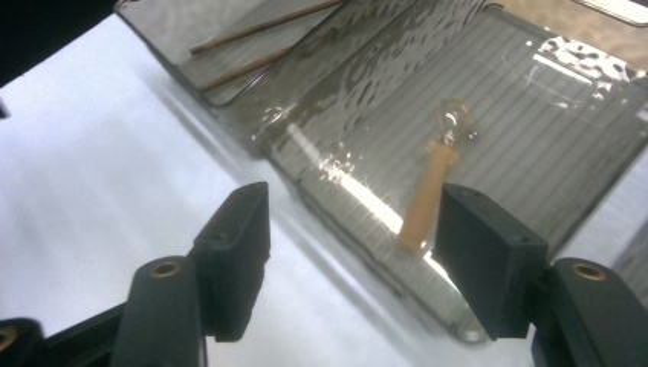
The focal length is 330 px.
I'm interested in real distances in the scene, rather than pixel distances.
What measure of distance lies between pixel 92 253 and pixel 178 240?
74 mm

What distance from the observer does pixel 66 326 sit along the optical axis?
0.807 feet

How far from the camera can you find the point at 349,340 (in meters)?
0.213

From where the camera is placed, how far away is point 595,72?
0.259 meters

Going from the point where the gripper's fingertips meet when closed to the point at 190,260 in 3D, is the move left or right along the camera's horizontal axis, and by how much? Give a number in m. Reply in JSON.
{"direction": "left", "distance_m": 0.036}

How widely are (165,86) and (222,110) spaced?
0.518ft

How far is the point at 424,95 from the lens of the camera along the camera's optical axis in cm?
27.6

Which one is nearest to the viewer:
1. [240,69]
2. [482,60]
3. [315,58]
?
[315,58]

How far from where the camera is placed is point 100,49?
36.5 centimetres

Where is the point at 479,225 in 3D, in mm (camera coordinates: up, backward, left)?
(-10, -80, -37)

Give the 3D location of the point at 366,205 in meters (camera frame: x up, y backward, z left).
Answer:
(-0.016, -0.246, -0.031)

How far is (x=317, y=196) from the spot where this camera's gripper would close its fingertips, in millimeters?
143

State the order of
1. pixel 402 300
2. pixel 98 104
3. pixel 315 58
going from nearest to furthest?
1. pixel 402 300
2. pixel 315 58
3. pixel 98 104

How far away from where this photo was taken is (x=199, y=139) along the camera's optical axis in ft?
0.969

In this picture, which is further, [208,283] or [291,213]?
[291,213]

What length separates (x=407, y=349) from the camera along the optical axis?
20.6cm

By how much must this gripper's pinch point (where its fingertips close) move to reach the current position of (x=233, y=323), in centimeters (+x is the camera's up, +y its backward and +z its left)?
(-2.4, 4.0, 2.9)

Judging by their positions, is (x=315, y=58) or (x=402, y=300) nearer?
(x=402, y=300)

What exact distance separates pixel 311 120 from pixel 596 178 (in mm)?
199

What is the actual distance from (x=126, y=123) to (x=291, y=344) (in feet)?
0.836

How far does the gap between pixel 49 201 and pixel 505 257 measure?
0.361m

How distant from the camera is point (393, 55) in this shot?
0.244 meters

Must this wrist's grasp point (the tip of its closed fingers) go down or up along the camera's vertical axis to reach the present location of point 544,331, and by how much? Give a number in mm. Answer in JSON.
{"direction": "down", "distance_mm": 23}

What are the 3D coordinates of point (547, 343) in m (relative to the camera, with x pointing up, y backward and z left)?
(-0.032, -0.065, -0.044)

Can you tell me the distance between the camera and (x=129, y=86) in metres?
0.336

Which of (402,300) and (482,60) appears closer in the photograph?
(402,300)

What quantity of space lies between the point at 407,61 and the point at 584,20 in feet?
0.461
